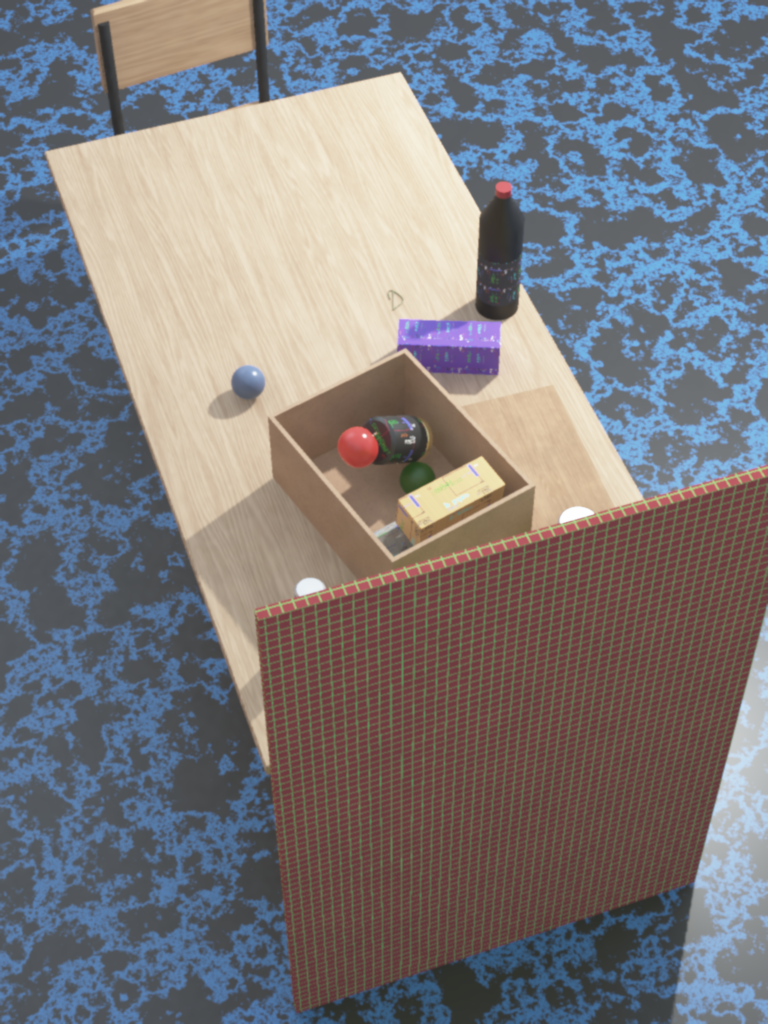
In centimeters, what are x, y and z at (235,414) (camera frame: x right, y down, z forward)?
(-28.5, -18.7, 356.6)

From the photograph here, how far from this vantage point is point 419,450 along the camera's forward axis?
3.378m

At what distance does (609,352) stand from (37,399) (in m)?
1.441

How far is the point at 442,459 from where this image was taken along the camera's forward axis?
3484mm

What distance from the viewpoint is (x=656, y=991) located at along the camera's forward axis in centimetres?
361.4

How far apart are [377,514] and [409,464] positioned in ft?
0.357

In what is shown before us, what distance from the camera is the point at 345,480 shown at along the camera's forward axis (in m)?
3.452

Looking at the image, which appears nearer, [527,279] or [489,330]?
[489,330]

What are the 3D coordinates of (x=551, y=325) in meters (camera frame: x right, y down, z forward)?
(0.430, -0.479, 4.766)

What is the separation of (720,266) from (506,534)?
1885mm

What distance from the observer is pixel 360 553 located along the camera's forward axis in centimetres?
323.7

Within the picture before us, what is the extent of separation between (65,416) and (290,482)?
1.349 meters

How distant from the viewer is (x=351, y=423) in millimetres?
3480

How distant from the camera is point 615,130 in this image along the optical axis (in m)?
5.255

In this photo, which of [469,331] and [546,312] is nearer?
[469,331]

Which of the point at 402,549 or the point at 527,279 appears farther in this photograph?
the point at 527,279

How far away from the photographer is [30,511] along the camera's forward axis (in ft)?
14.386
